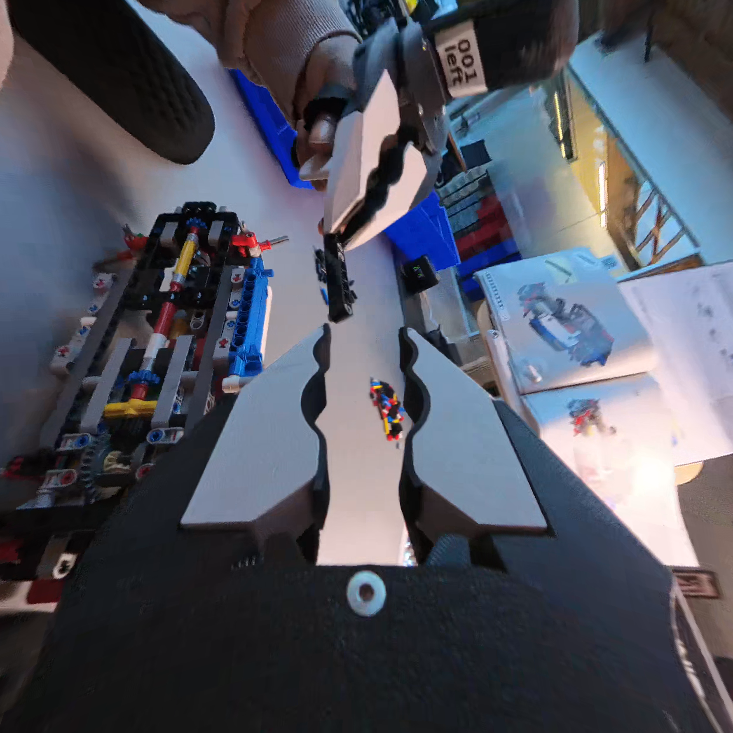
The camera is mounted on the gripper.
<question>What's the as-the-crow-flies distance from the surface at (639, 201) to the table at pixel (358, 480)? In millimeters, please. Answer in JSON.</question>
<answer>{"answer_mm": 5596}</answer>
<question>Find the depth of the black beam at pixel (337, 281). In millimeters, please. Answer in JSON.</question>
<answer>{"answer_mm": 151}</answer>
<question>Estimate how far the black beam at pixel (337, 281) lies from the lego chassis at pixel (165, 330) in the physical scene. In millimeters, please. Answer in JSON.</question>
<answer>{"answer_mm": 108}</answer>
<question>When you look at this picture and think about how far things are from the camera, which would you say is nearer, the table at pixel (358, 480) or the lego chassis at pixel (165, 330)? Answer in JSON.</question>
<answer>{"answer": "lego chassis"}</answer>
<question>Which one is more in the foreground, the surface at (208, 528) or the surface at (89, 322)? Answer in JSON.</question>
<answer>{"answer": "surface at (208, 528)"}</answer>
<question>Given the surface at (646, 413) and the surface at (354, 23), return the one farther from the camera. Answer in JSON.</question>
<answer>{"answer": "surface at (354, 23)"}</answer>
